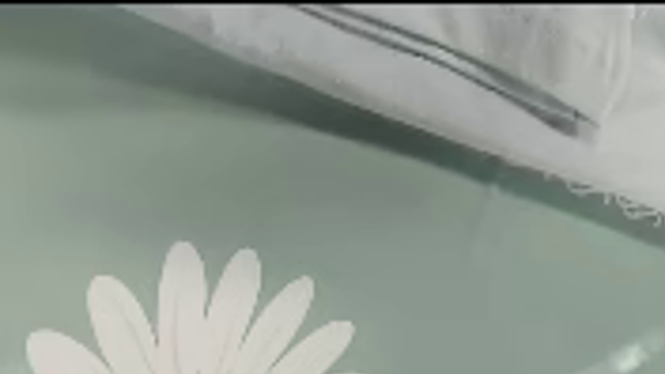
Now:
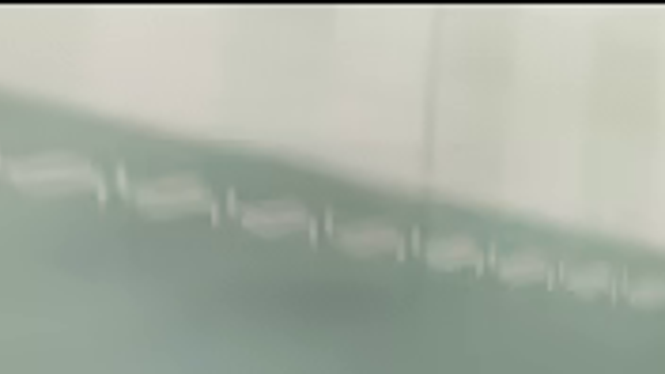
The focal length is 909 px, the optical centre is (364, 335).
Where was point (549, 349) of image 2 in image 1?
[585, 262]
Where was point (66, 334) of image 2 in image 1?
[129, 163]
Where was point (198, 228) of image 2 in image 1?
[289, 69]
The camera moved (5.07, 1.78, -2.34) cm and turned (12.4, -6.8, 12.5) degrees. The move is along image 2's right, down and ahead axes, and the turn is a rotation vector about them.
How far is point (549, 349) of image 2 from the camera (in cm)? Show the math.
In image 1: (585, 262)
Lens distortion: small
Without the rotation = (585, 262) rotated by (-12.4, 6.8, -12.5) degrees = (703, 399)
Shift in x = 703 - 549 = 154 px
Pixels from centre = 703 - 364 = 339 px
Depth = (focal length · move right - pixels from centre · move ahead) / shift = (909 · 5.07 - 339 · (-2.34)) / 154 = (4608.63 - (-793.26)) / 154 = 5401.89 / 154 = 35.1 cm
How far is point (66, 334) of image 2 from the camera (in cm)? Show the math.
In image 1: (129, 163)
Lens distortion: small
Without the rotation = (129, 163) rotated by (-12.4, 6.8, -12.5) degrees = (233, 403)
Shift in x = 233 - 66 = 167 px
Pixels from centre = 233 - 364 = -131 px
Depth = (focal length · move right - pixels from centre · move ahead) / shift = (909 · 5.07 - (-131) · (-2.34)) / 167 = (4608.63 - 306.54) / 167 = 4302.09 / 167 = 25.8 cm
